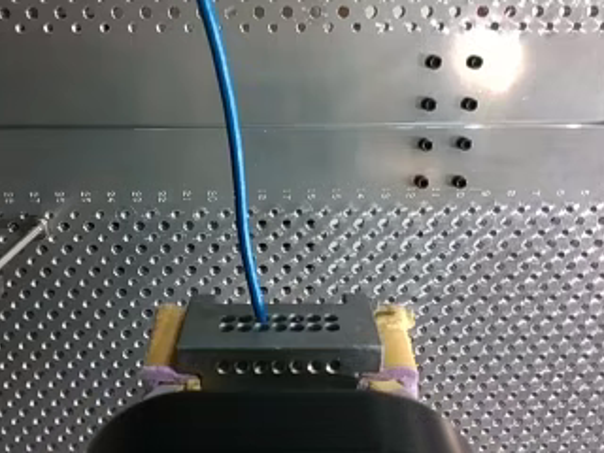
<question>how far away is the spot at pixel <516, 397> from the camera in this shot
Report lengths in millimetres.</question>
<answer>Approximately 537 mm</answer>
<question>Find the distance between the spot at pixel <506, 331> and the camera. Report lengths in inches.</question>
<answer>Approximately 20.1 in</answer>
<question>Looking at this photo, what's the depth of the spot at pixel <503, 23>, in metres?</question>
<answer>Approximately 0.423 m</answer>
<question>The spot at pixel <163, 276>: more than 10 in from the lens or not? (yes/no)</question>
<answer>Yes</answer>
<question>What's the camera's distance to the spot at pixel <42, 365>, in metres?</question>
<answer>Approximately 0.492 m</answer>
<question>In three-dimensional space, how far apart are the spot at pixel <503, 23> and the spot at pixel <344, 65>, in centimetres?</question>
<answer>Approximately 11.6 cm</answer>
